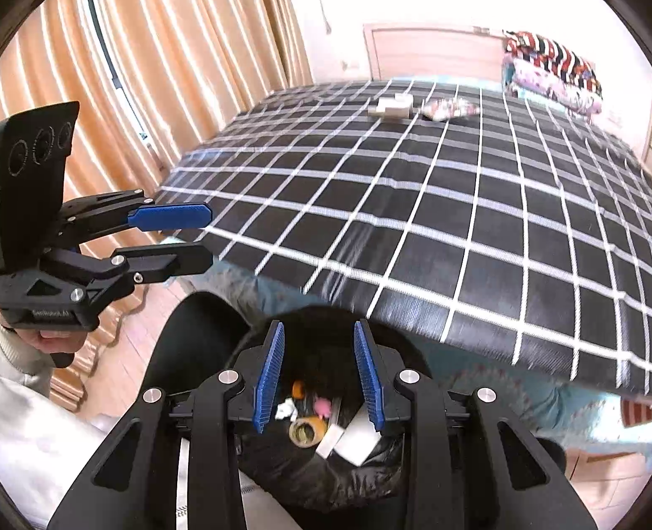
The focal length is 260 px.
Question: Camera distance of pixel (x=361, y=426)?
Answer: 320 mm from the camera.

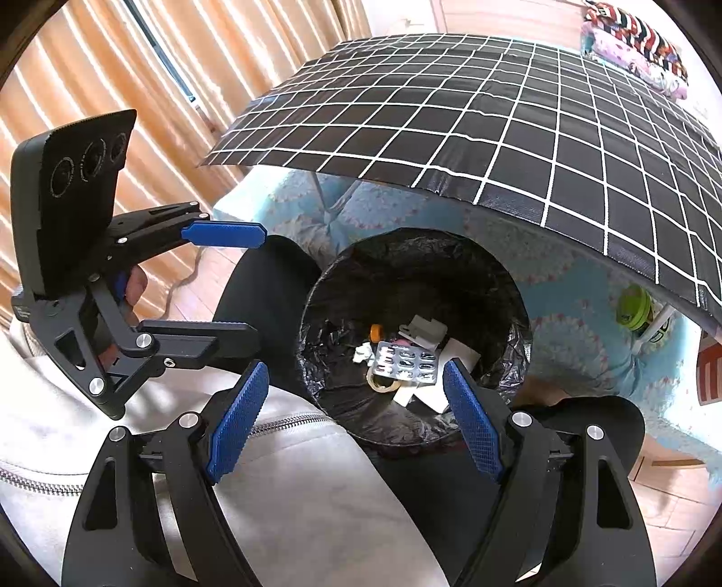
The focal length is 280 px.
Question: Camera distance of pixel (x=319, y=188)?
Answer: 514 mm from the camera.

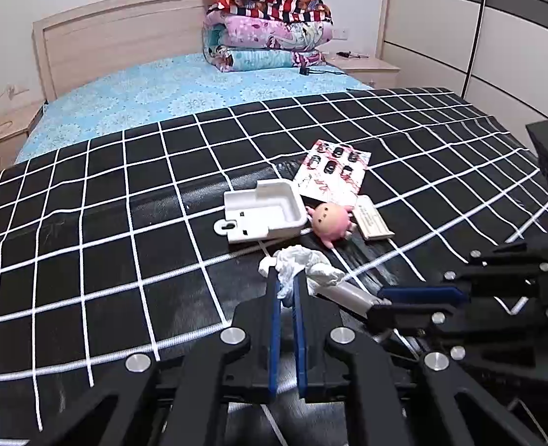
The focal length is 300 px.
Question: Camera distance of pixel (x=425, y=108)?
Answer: 434 mm from the camera.

